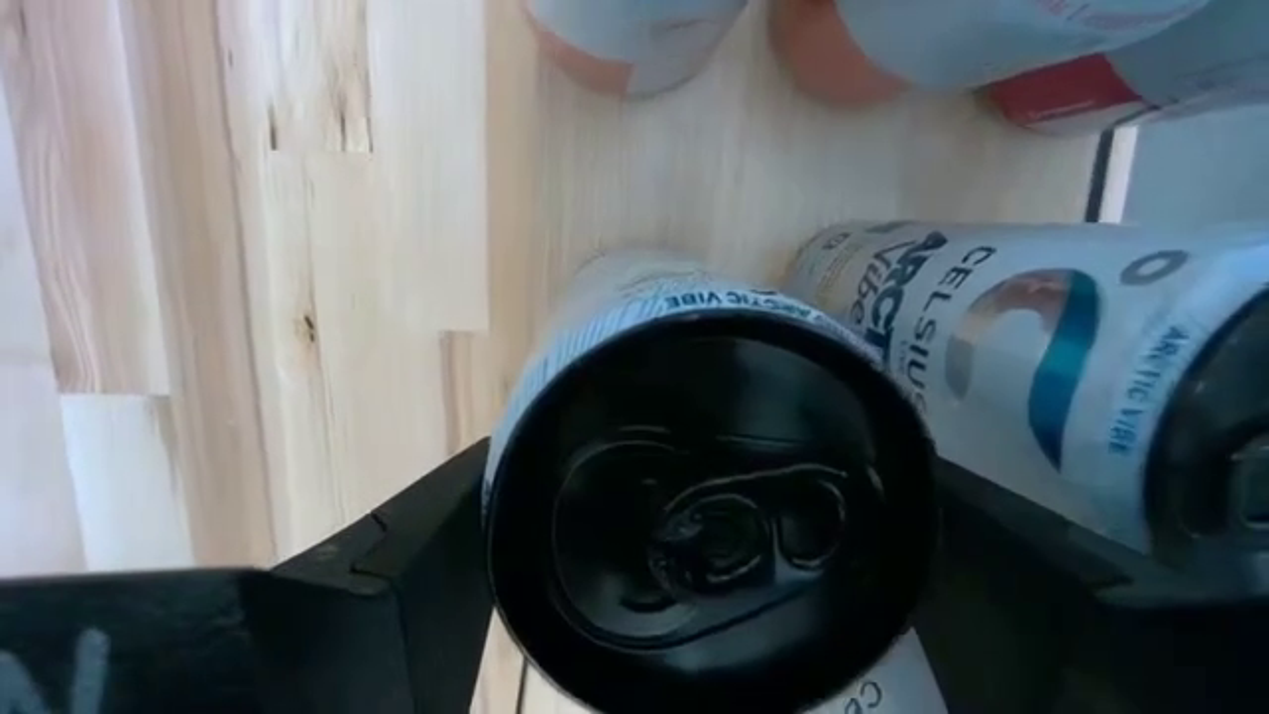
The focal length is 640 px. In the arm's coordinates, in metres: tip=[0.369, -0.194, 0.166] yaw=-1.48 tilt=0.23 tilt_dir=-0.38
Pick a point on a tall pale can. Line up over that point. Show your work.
Tall pale can: at (708, 510)
Where the gripper would land: (705, 470)
Error right in the picture ≈ -0.006 m
Error up in the picture ≈ 0.004 m
Picture right, in the arm's axes = (cos(yaw), sin(yaw)) = (cos(-1.48), sin(-1.48)) = (0.091, -0.996)
Picture up, in the arm's axes = (-sin(yaw), cos(yaw)) = (0.996, 0.091)
Move = error right * picture right + error up * picture up = -0.006 * (0.091, -0.996) + 0.004 * (0.996, 0.091) = (0.003, 0.006) m
New position = tip + move = (0.369, -0.194) + (0.003, 0.006) = (0.372, -0.188) m
Distance to move = sqrt(0.003^2 + 0.006^2) = 0.007 m
Lined up to begin with (within 0.02 m)? 0.007 < 0.02, so yes
